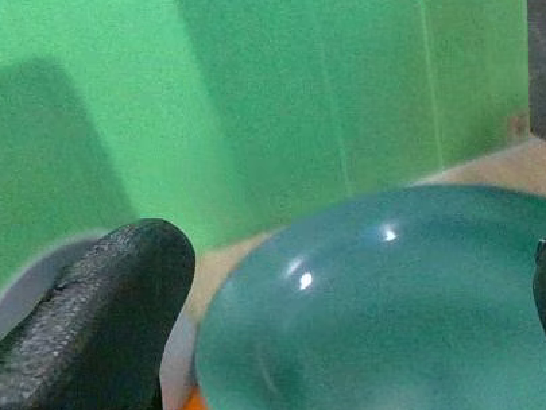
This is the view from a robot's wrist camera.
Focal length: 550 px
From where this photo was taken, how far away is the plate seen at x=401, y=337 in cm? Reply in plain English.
27.9 cm or so.
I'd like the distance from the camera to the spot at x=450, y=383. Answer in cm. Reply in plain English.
24.8 cm, roughly.
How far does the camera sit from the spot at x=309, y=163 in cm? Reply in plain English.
That's 41.3 cm.
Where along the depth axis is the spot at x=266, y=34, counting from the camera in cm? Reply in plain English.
36.9 cm, roughly.
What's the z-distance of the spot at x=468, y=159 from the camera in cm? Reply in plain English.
Approximately 43.8 cm.
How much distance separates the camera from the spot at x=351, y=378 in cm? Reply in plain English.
About 26.9 cm from the camera.
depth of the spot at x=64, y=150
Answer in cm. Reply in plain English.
The depth is 38.1 cm.
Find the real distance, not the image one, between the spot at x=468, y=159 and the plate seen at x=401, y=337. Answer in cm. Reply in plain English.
Estimated: 21.2 cm.
